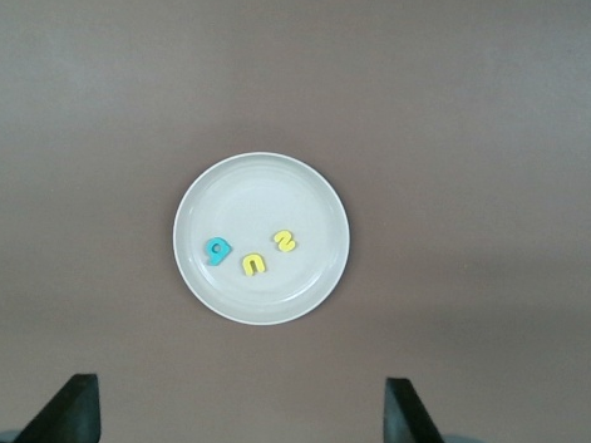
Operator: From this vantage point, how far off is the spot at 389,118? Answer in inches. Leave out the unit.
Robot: 21.6
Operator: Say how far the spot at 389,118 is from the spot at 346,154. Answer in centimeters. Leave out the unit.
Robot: 6.2
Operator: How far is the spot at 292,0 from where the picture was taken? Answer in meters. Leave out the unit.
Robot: 0.526
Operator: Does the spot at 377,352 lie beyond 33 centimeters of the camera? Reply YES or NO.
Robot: YES.
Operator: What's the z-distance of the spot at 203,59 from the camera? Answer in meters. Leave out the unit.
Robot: 0.535
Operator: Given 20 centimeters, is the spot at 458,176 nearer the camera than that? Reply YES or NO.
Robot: NO.
